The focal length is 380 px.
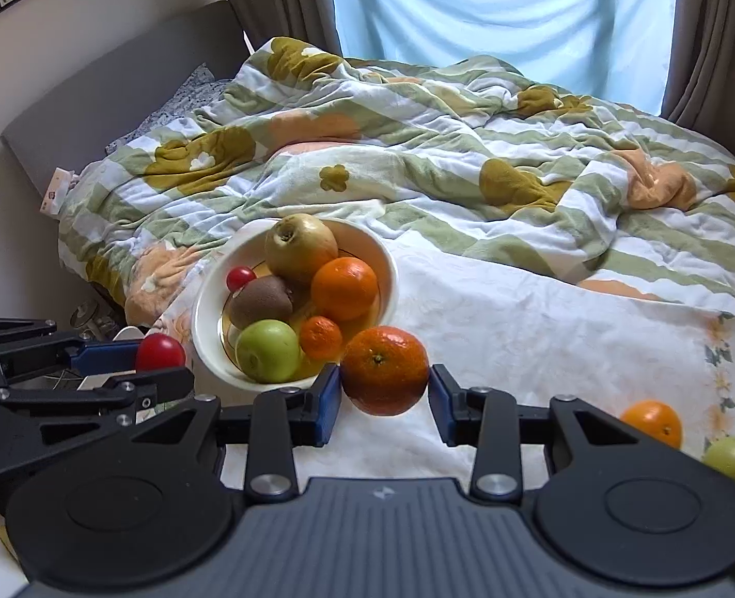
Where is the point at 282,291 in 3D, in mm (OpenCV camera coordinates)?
(-74, -6, 330)

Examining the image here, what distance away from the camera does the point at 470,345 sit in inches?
12.29

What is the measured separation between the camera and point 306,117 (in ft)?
2.812

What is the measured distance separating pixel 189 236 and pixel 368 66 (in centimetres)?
85.6

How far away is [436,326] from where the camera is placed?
0.329m

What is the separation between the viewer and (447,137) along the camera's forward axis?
2.583ft

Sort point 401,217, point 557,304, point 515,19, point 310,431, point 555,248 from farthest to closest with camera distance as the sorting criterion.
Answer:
point 515,19, point 401,217, point 555,248, point 557,304, point 310,431

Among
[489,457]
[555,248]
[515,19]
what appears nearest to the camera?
[489,457]

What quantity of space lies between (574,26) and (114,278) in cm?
160.5

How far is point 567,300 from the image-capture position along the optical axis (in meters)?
0.327

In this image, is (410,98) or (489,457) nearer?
(489,457)

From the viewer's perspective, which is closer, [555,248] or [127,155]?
[555,248]

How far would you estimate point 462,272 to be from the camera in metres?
0.368

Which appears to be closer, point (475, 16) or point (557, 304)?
point (557, 304)

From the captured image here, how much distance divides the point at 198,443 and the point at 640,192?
2.731 feet

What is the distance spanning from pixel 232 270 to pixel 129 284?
0.555 m

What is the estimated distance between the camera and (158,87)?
1.078 metres

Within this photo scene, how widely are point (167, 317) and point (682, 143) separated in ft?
4.010

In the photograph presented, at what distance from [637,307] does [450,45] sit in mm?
1319

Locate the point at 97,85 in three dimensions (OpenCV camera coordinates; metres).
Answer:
(-0.895, -0.681, 0.879)

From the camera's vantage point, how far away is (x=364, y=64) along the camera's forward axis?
1182 mm

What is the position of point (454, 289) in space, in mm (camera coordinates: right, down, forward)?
(80, -8, 350)

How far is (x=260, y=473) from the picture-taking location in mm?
63
